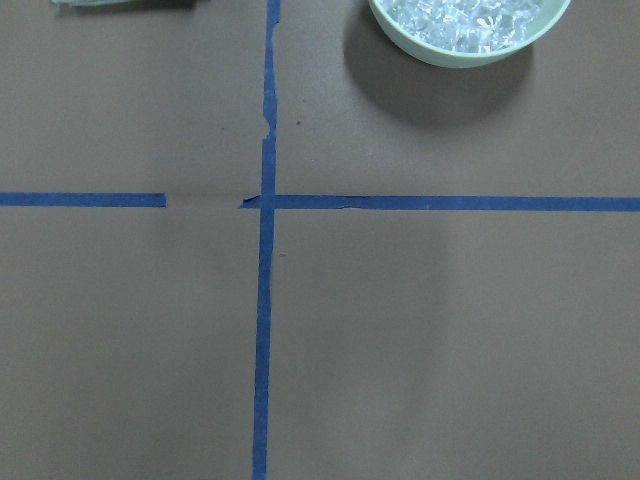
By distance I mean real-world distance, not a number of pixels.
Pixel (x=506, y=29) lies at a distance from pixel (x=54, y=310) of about 35.6 centimetres.
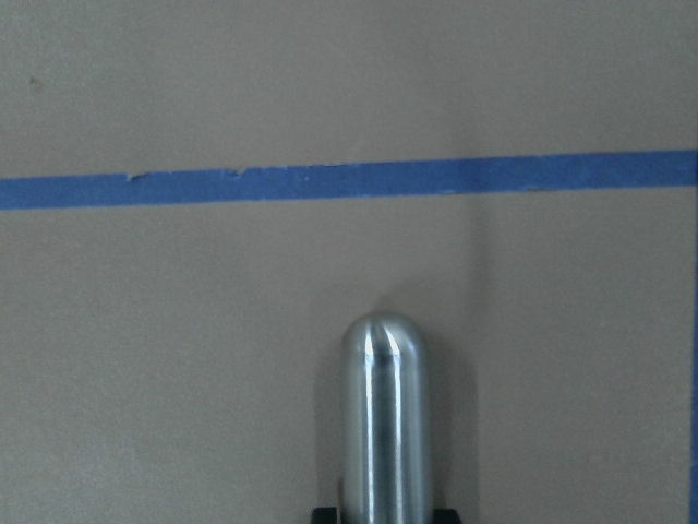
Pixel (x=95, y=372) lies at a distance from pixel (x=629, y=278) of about 16.4 centimetres.
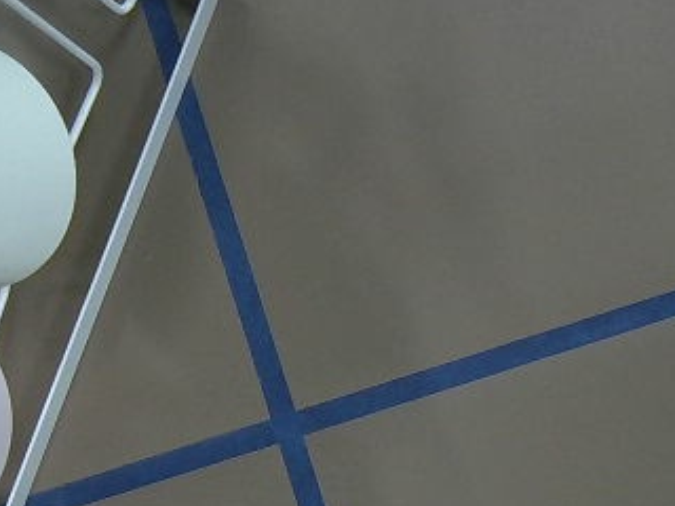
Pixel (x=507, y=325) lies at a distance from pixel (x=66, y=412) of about 17.4 centimetres.
